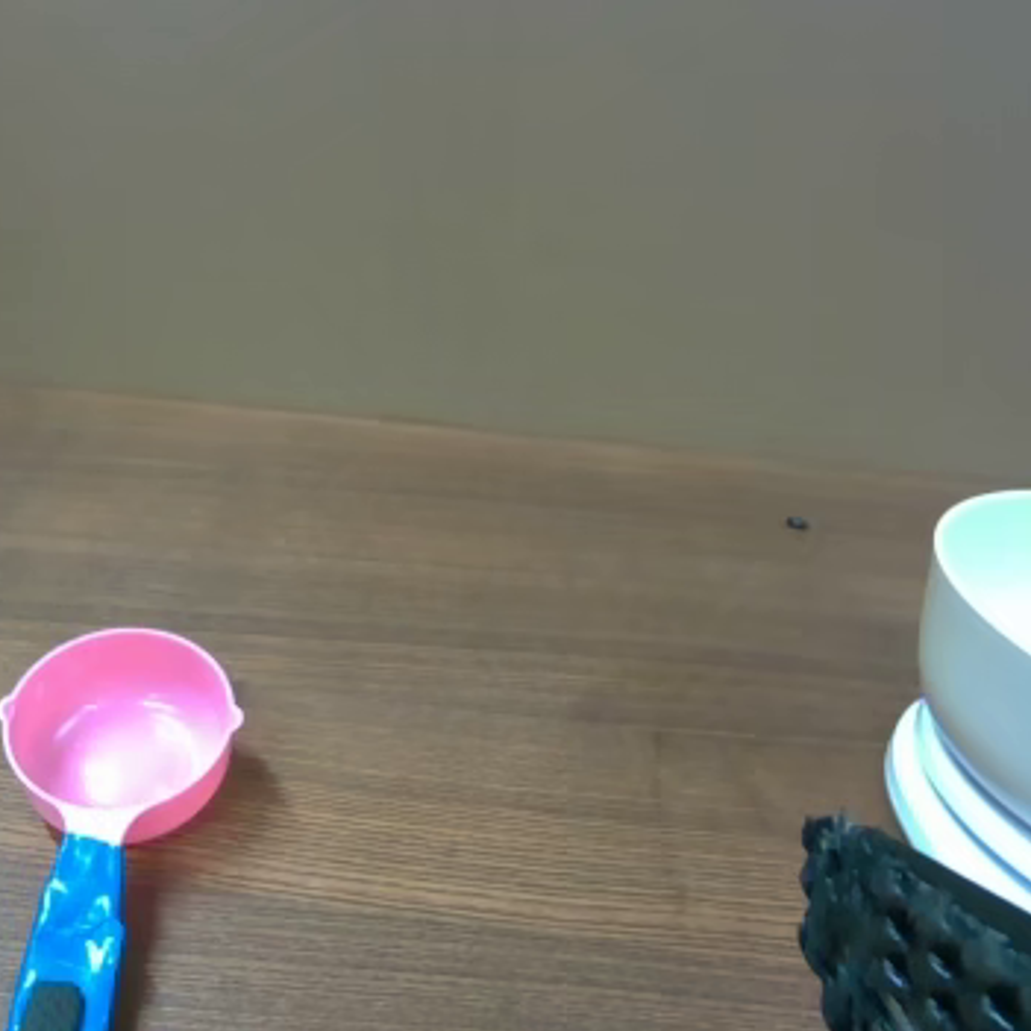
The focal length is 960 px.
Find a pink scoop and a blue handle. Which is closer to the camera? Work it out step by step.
Pink scoop: at (121, 718), depth ≈ 32.8 cm
Blue handle: at (74, 944), depth ≈ 25.2 cm
Comparison: 25.2 < 32.8
Closer to the camera: blue handle
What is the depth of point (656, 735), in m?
0.377
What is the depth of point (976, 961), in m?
0.072
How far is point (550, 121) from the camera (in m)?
0.532
